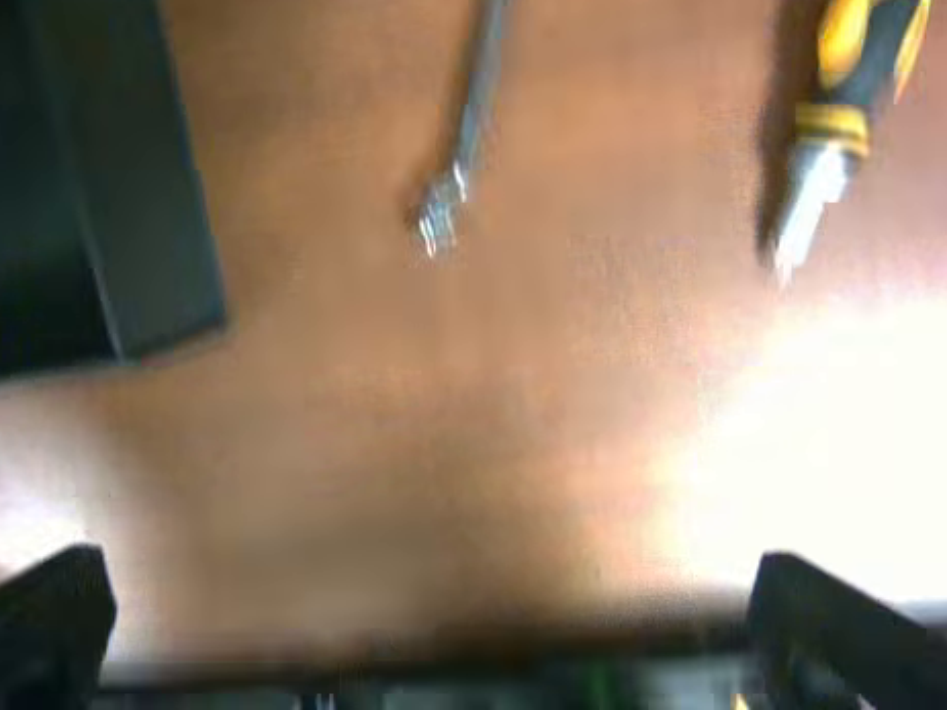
The TCP, moving up or down in the tool frame to center on the thin silver wrench, needs to go 0.5 in up.
Measured sideways from the fingers, the position of the thin silver wrench is 0.3 in right.
The z-distance from the camera to the thin silver wrench is 11.3 in.
